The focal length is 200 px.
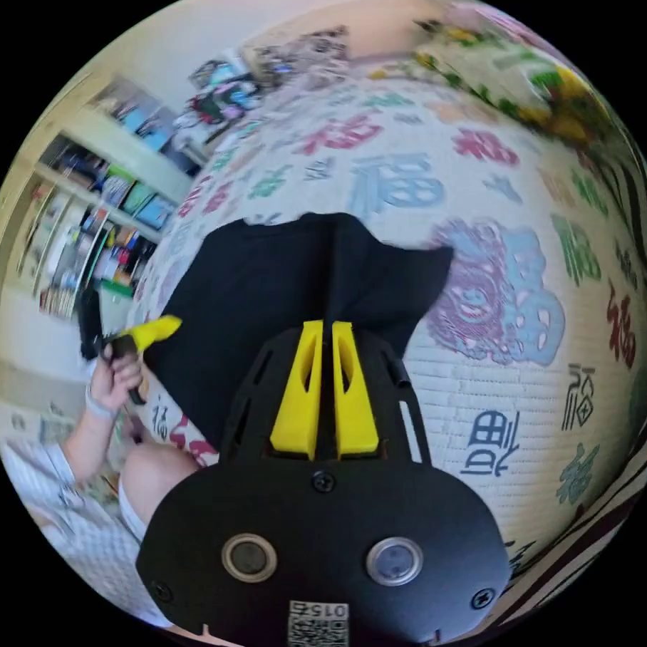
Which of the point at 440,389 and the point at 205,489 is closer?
the point at 205,489

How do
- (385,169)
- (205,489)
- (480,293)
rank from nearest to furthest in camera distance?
1. (205,489)
2. (480,293)
3. (385,169)

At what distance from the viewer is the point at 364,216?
0.823ft

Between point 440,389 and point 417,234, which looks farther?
point 417,234

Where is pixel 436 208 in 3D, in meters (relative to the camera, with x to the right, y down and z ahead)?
(0.146, -0.150, 0.212)

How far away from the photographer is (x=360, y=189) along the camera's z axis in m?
0.27

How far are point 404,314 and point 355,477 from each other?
178 millimetres

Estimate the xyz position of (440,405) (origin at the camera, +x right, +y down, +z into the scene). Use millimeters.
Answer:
(114, 80, 166)

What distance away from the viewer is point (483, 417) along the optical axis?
145mm

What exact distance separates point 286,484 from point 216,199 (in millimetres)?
684

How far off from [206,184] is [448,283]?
0.89 metres

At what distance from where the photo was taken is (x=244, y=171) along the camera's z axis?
0.47 meters

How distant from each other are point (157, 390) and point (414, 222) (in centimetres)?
62.0

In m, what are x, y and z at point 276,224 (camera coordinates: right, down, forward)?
(-0.077, -0.164, 0.306)

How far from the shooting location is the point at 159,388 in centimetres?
37.7

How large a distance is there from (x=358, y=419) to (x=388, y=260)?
19.1 centimetres

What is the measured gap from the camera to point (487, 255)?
0.574ft

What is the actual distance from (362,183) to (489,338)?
0.28m

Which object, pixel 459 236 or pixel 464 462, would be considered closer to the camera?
pixel 464 462

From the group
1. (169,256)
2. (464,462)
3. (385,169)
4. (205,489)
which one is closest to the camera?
(205,489)

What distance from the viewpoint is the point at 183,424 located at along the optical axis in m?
0.31

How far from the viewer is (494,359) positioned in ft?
0.51

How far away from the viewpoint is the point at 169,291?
1.527 ft
